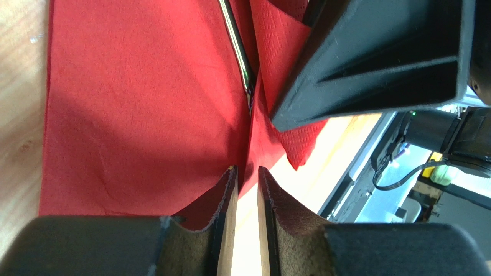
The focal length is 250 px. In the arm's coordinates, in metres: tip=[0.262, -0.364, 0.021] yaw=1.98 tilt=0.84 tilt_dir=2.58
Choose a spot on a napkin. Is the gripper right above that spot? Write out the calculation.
Napkin: at (138, 103)
Spot straight below the gripper: (242, 168)
Offset right in the picture ≈ -0.053 m
Offset up in the picture ≈ 0.051 m
Picture right, in the arm's axes = (cos(yaw), sin(yaw)) = (cos(1.98), sin(1.98)) = (-0.398, 0.917)
Picture up, in the arm's axes = (-sin(yaw), cos(yaw)) = (-0.917, -0.398)
Move = offset right * picture right + offset up * picture up = -0.053 * (-0.398, 0.917) + 0.051 * (-0.917, -0.398) = (-0.026, -0.069) m
New position = tip + move = (0.262, -0.364) + (-0.026, -0.069) = (0.236, -0.433) m
Length of the move = sqrt((-0.026)^2 + (-0.069)^2) = 0.074 m
Lined up (within 0.02 m)? 0.074 >= 0.02, so no
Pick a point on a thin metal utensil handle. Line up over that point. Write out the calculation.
Thin metal utensil handle: at (238, 49)
Spot straight below the gripper: (242, 168)
Offset right in the picture ≈ -0.002 m
Offset up in the picture ≈ 0.069 m
Picture right, in the arm's axes = (cos(yaw), sin(yaw)) = (cos(1.98), sin(1.98)) = (-0.398, 0.917)
Picture up, in the arm's axes = (-sin(yaw), cos(yaw)) = (-0.917, -0.398)
Move = offset right * picture right + offset up * picture up = -0.002 * (-0.398, 0.917) + 0.069 * (-0.917, -0.398) = (-0.062, -0.029) m
New position = tip + move = (0.262, -0.364) + (-0.062, -0.029) = (0.200, -0.393) m
Length of the move = sqrt((-0.062)^2 + (-0.029)^2) = 0.068 m
Lined up before moving (within 0.02 m)? 0.068 >= 0.02, so no
